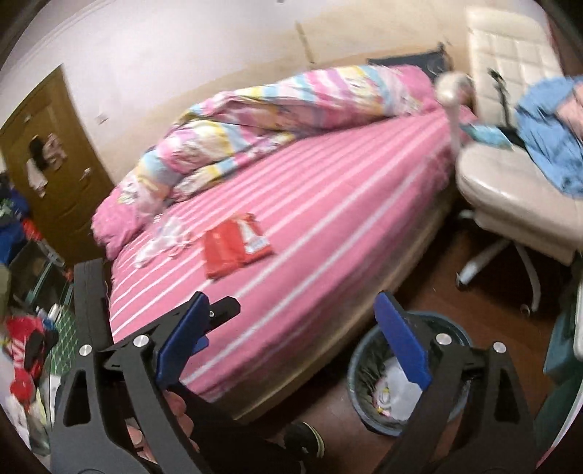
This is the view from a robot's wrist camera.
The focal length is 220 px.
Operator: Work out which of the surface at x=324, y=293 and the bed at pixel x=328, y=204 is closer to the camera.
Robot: surface at x=324, y=293
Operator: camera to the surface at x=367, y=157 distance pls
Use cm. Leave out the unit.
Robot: 59.5
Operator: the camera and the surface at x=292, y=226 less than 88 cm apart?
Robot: yes
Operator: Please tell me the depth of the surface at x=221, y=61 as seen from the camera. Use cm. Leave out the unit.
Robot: 156.6
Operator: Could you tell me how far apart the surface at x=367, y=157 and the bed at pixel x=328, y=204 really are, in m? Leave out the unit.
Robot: 0.231
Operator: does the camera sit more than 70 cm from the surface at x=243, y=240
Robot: no
